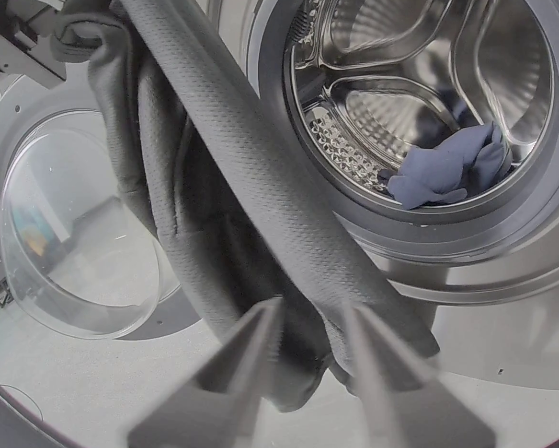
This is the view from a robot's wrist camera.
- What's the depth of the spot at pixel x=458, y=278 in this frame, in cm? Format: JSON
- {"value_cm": 23}
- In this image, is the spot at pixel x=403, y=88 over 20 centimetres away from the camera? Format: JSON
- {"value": true}
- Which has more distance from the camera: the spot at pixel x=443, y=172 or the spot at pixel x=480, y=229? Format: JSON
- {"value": "spot at pixel x=443, y=172"}
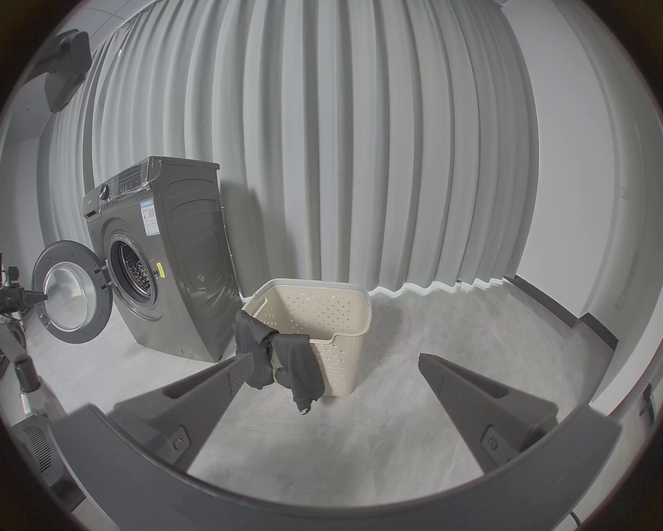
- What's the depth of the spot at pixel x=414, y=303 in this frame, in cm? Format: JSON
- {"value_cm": 110}
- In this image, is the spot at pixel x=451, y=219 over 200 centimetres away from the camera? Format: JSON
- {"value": false}
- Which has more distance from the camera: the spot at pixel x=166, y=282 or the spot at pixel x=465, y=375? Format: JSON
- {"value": "spot at pixel x=166, y=282"}
